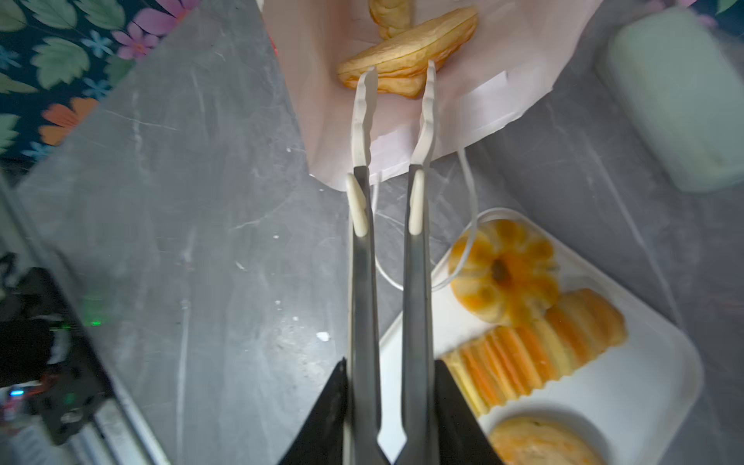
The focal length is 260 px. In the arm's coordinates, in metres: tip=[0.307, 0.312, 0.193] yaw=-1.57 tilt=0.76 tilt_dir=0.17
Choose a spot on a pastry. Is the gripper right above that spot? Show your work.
Pastry: at (401, 57)
Where the gripper would land: (386, 373)
Offset right in the picture ~ 0.000 m
Offset up in the picture ~ 0.225 m
Picture right, in the arm's axes = (cos(yaw), sin(yaw)) = (cos(-1.57), sin(-1.57)) = (0.001, -1.000)
Picture up, in the arm's axes = (-sin(yaw), cos(yaw)) = (1.000, 0.001)
Move = offset right * picture right + offset up * picture up = 0.000 * (0.001, -1.000) + 0.225 * (1.000, 0.001) = (0.225, 0.000) m
New position = tip + move = (0.307, 0.312) + (0.225, 0.000) = (0.532, 0.312) m
Length of the move = sqrt(0.225**2 + 0.000**2) = 0.225 m
Lined up (within 0.02 m)? 0.225 >= 0.02, so no
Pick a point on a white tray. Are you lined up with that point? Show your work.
White tray: at (626, 399)
Where the gripper would land: (386, 373)
Offset right in the picture ~ 0.183 m
Offset up in the picture ~ -0.053 m
Picture right, in the arm's axes = (cos(yaw), sin(yaw)) = (cos(-1.57), sin(-1.57)) = (0.001, -1.000)
Picture up, in the arm's axes = (-sin(yaw), cos(yaw)) = (1.000, 0.001)
Move = offset right * picture right + offset up * picture up = 0.183 * (0.001, -1.000) + (-0.053) * (1.000, 0.001) = (-0.053, -0.183) m
New position = tip + move = (0.307, 0.312) + (-0.053, -0.183) = (0.254, 0.129) m
Length of the move = sqrt((-0.053)**2 + (-0.183)**2) = 0.191 m
Lined up (within 0.02 m)? 0.191 >= 0.02, so no
